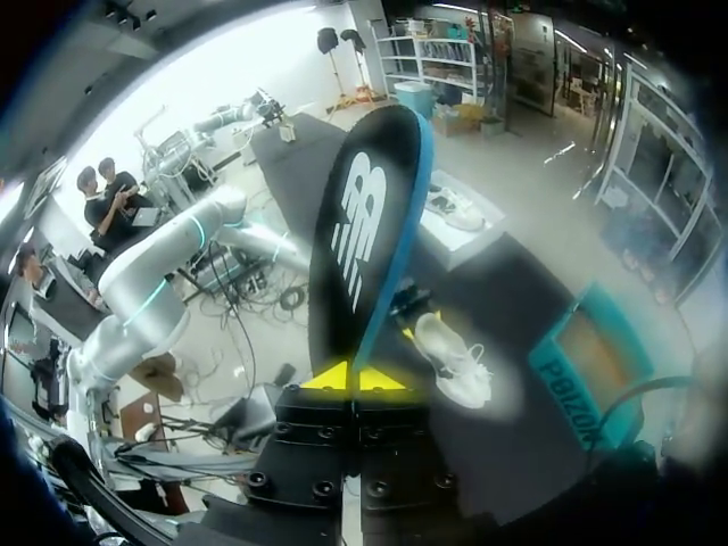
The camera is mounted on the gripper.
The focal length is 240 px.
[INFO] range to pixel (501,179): 2.08 m.
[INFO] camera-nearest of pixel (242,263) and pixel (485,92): Pixel (242,263).
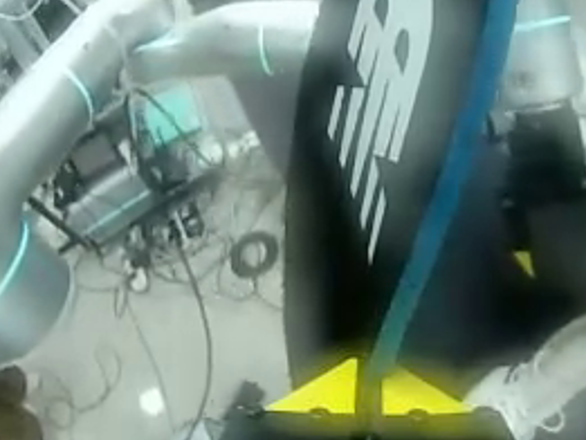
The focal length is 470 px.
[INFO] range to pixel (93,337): 1.95 m.
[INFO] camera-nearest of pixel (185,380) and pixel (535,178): Pixel (535,178).
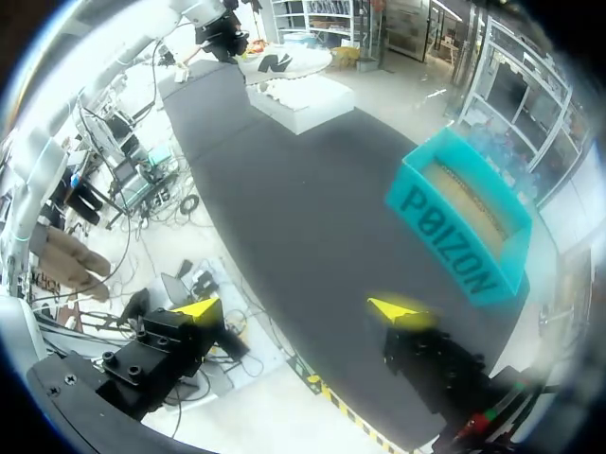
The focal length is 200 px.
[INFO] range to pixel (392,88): 2.17 m.
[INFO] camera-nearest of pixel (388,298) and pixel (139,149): Pixel (388,298).
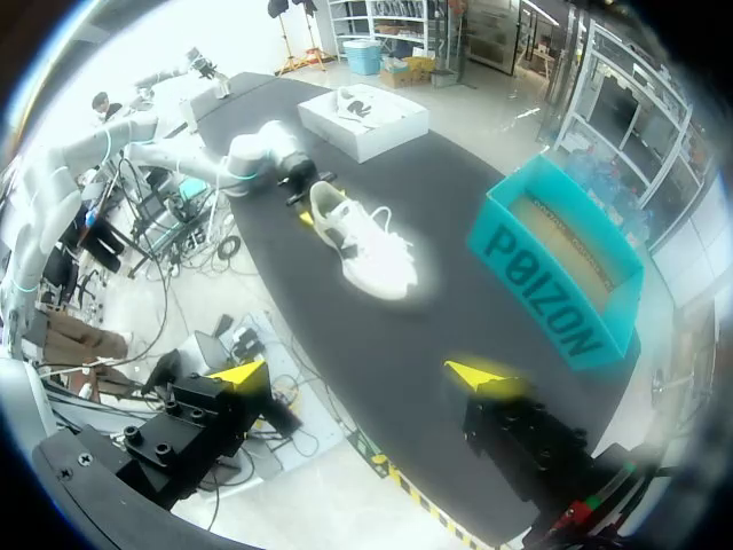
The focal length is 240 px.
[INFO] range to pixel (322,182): 0.46 m.
